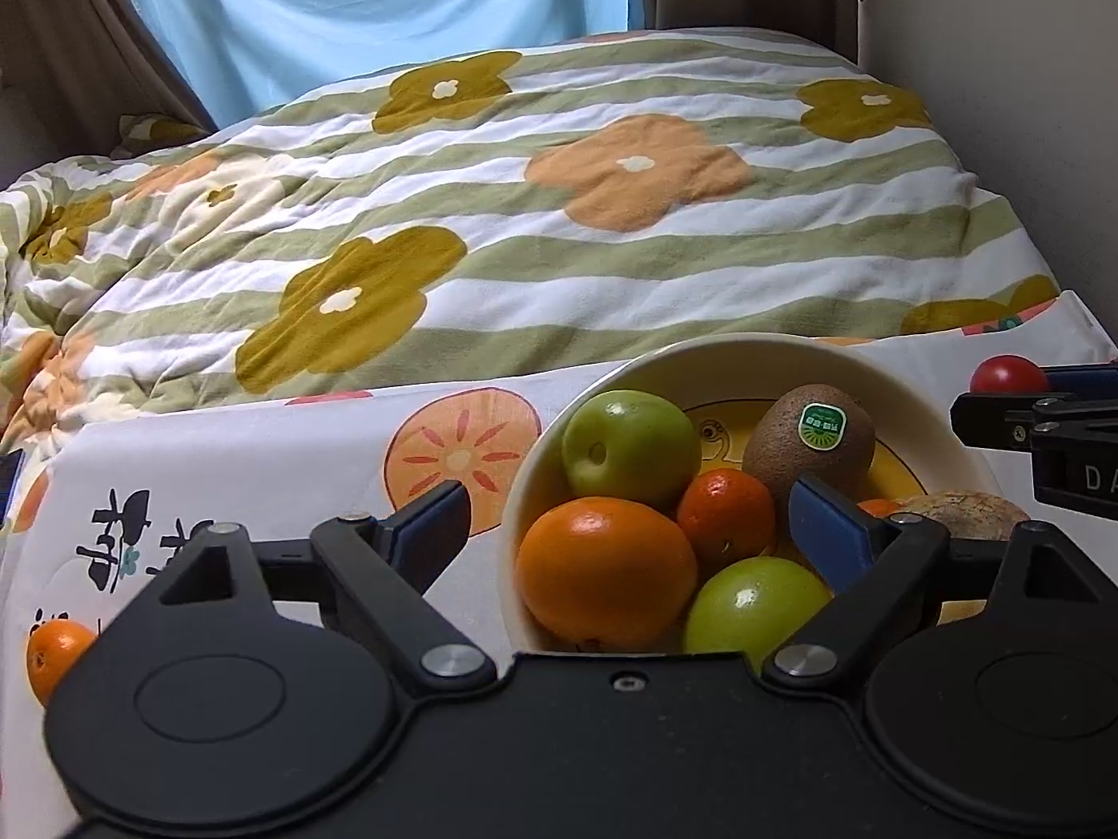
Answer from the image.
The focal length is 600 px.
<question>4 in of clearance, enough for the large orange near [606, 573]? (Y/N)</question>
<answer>Y.</answer>
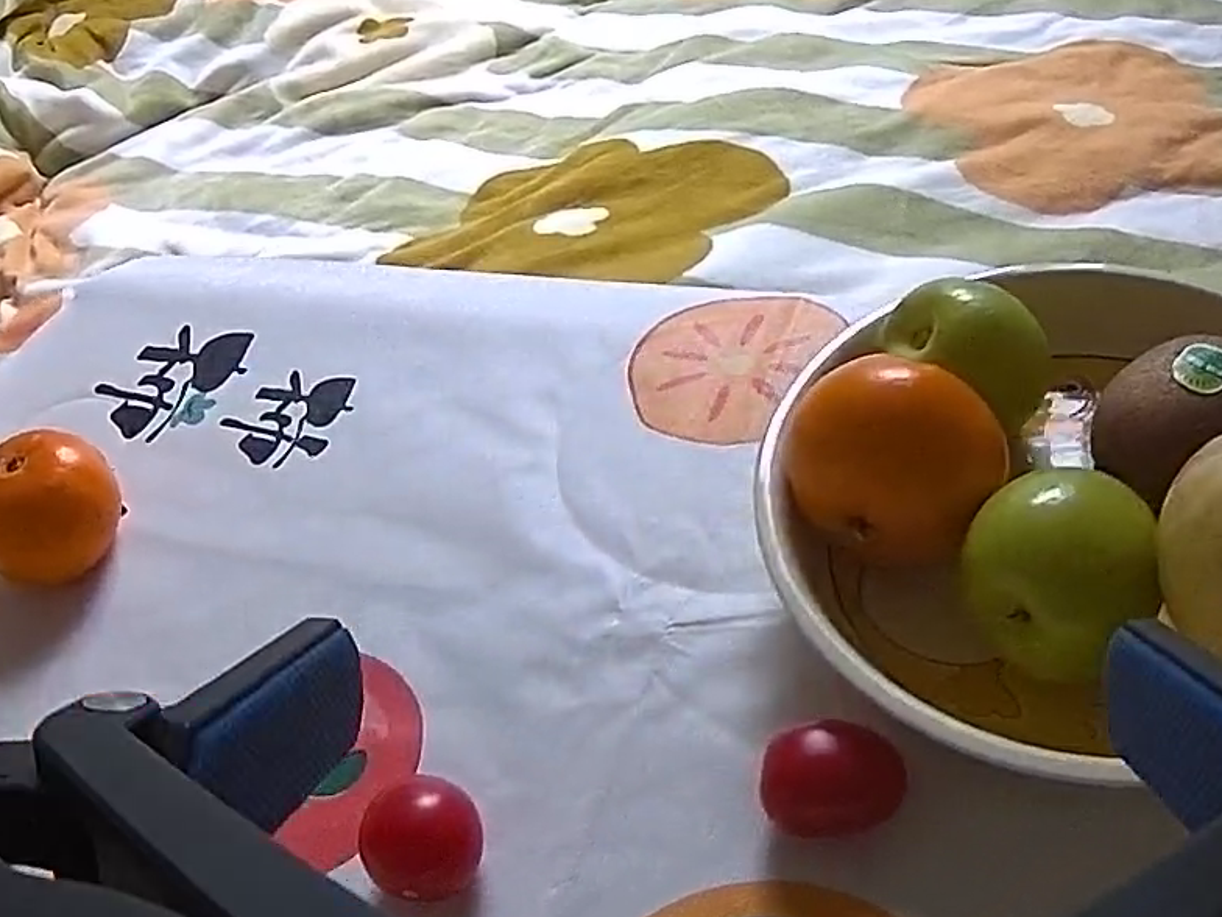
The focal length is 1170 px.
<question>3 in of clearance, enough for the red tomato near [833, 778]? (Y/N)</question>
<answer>Y.</answer>
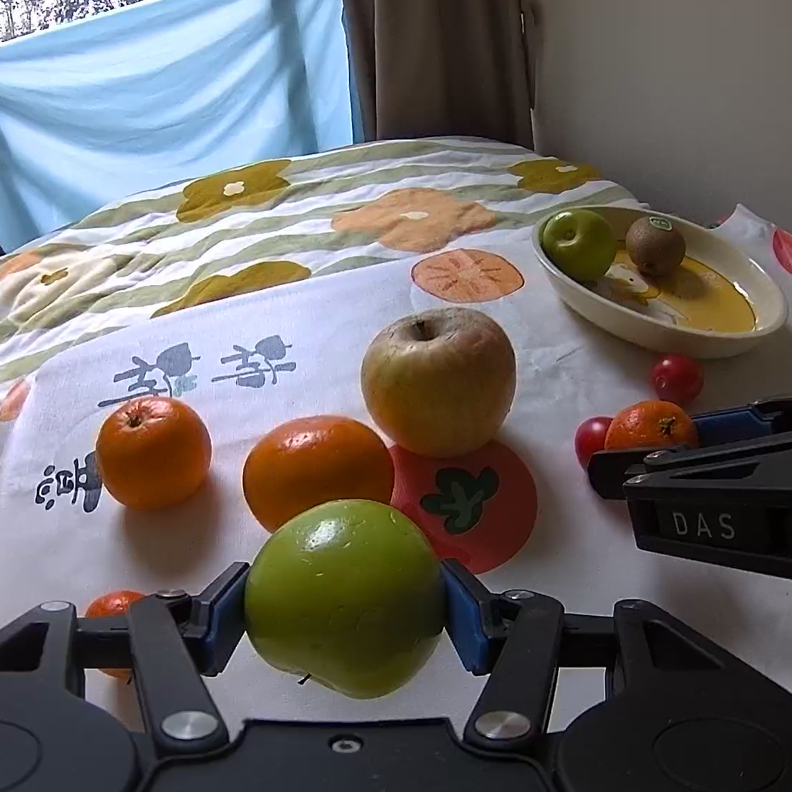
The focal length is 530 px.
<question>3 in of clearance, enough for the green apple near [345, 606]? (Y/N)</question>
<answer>Y.</answer>
